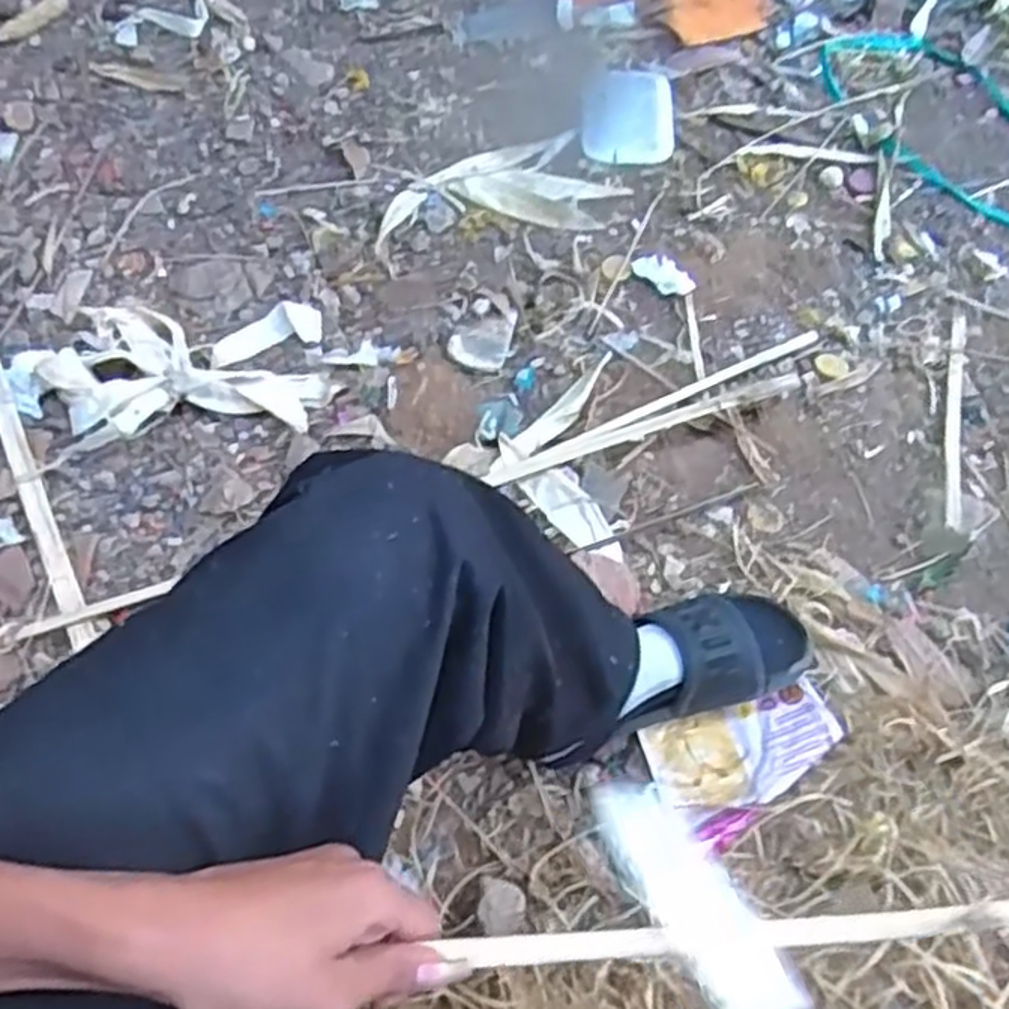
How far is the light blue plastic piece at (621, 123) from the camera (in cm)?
125.6
